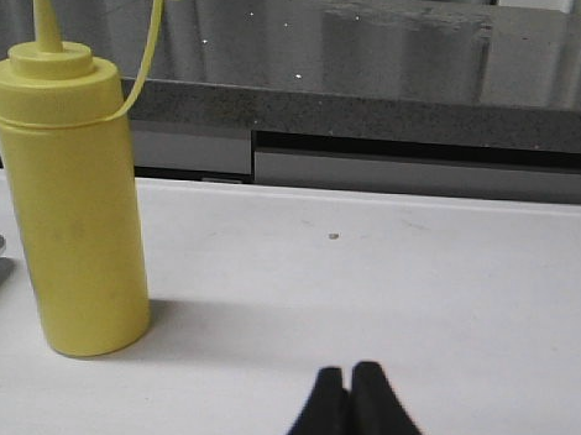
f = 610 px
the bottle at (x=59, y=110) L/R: left
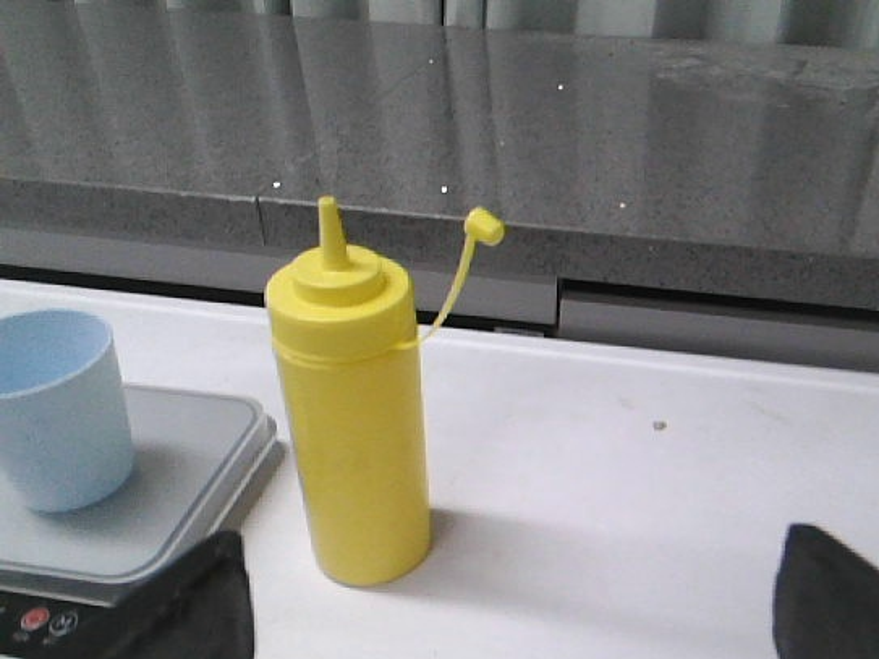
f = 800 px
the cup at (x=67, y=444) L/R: left
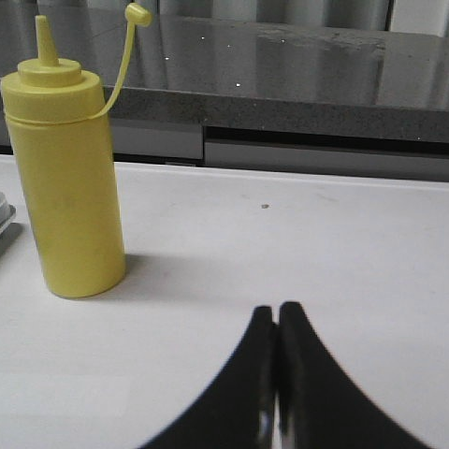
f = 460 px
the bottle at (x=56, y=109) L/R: left
